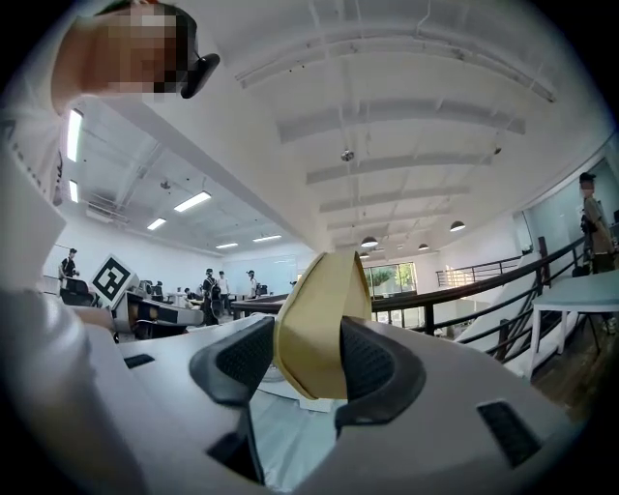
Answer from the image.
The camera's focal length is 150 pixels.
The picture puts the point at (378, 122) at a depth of 1.88 m.
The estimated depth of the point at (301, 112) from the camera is 1.91 m.
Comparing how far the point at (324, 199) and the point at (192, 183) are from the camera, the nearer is the point at (192, 183).
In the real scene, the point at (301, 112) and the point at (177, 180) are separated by 3.43 m, point to point.
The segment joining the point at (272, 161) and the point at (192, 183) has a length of 2.73 m.
